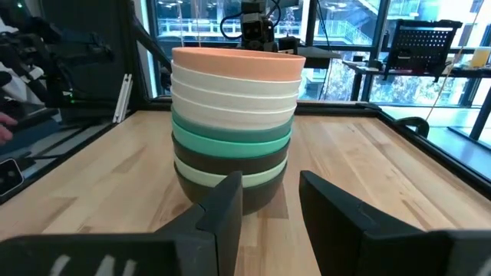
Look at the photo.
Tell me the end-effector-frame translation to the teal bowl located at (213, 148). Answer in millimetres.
47 to the left / 43 down / 139 forward

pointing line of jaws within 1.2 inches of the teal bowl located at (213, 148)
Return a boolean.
False

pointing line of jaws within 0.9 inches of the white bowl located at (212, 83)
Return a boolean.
False

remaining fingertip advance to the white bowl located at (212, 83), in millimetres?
136

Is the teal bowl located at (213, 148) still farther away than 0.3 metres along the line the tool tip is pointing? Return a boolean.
False

